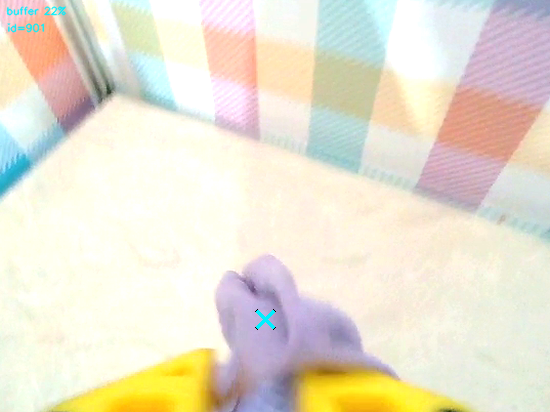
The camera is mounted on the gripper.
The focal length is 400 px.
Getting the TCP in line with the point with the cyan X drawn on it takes 0 centimeters right and 1 centimeter up.
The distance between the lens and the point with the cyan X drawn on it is 9 centimeters.
